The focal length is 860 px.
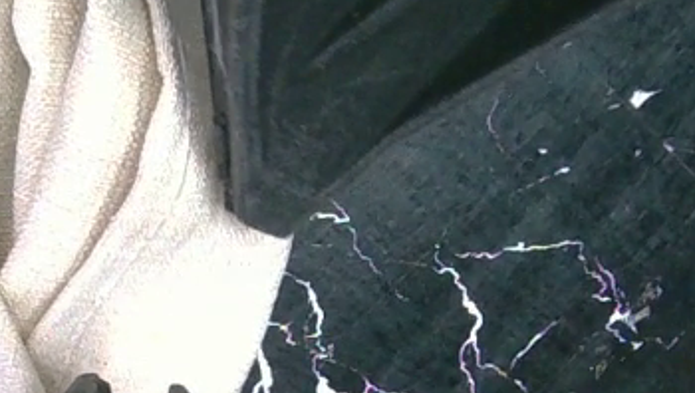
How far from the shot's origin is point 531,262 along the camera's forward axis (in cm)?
24.0

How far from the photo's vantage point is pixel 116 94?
0.472ft

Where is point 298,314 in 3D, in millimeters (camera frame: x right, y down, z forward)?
(-12, 29, 215)

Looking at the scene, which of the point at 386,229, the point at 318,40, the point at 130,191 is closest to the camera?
the point at 318,40

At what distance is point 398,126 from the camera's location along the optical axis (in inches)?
5.71

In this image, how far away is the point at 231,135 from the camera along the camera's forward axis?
0.451 feet

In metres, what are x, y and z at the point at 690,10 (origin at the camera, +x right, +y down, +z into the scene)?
(0.080, -0.044, 0.237)

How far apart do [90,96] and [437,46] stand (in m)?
0.056

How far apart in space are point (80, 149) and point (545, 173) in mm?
129

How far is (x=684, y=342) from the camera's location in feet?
0.892

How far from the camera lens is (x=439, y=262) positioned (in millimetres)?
228

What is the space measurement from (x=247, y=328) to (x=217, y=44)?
69 millimetres

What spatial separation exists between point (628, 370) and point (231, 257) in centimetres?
14.6

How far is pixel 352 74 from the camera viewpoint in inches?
5.34

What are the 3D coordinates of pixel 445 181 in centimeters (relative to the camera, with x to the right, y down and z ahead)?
(2.2, -0.3, 22.2)

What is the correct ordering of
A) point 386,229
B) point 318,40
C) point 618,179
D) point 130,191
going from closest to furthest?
point 318,40
point 130,191
point 386,229
point 618,179

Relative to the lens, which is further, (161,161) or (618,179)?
(618,179)

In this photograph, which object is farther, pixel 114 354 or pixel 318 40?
pixel 114 354

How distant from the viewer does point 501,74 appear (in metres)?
0.138

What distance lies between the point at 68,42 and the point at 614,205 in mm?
154

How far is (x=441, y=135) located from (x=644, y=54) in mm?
55

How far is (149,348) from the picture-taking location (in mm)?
168

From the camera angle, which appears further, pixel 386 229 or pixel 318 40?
pixel 386 229
